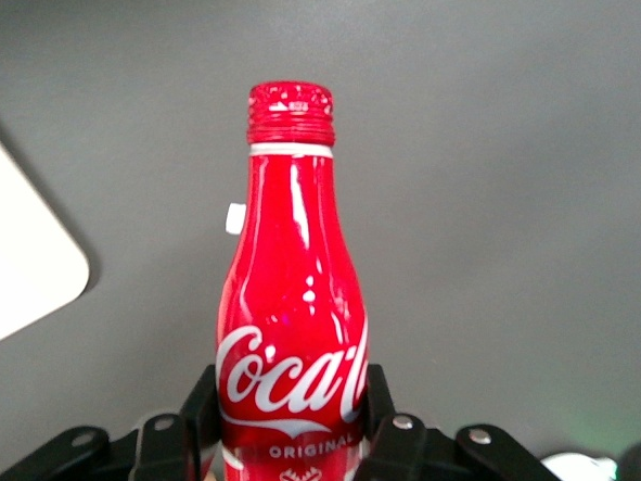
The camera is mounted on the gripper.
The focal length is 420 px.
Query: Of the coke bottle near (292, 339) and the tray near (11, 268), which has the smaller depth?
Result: coke bottle
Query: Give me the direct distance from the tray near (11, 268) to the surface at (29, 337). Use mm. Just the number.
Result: 76
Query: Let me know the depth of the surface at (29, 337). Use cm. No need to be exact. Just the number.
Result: 43
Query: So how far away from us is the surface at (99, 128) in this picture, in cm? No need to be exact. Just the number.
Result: 38
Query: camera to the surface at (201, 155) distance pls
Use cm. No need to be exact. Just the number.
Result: 41
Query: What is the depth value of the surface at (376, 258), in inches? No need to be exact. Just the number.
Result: 18
